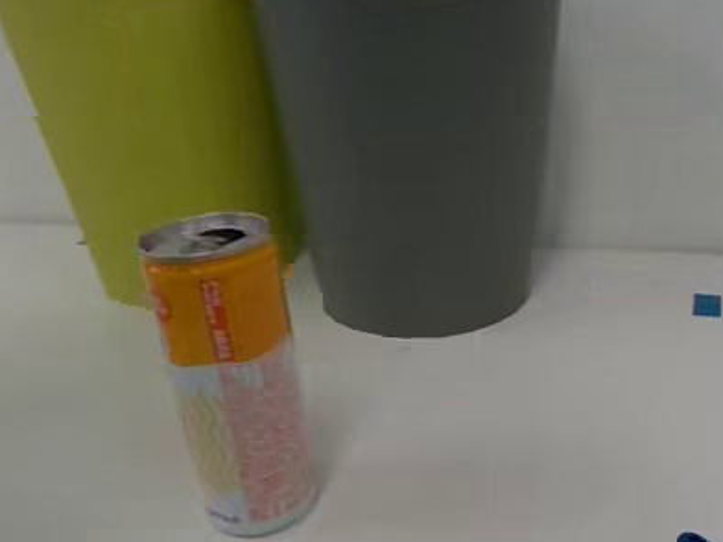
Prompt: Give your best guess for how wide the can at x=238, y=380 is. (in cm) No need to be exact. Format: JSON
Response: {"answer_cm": 5}

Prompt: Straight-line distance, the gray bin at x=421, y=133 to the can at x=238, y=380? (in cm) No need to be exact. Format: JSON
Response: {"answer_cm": 20}

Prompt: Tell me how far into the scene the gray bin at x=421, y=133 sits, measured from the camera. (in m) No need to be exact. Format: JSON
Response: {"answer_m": 0.41}

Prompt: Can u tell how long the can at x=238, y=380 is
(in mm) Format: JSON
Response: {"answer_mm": 138}

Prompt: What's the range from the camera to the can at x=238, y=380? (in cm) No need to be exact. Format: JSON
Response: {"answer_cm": 28}

